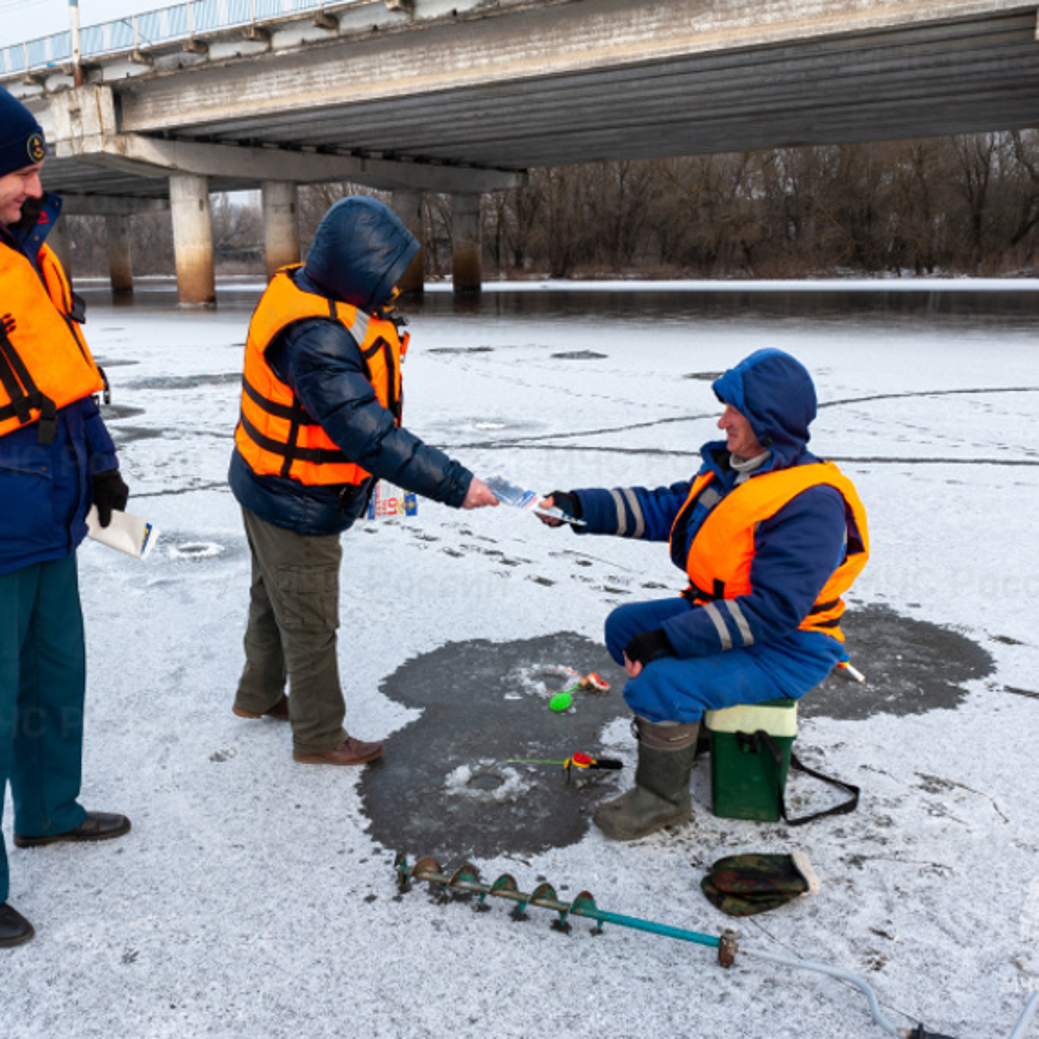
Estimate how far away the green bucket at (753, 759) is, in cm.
270.5
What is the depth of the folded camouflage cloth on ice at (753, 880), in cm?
239.1
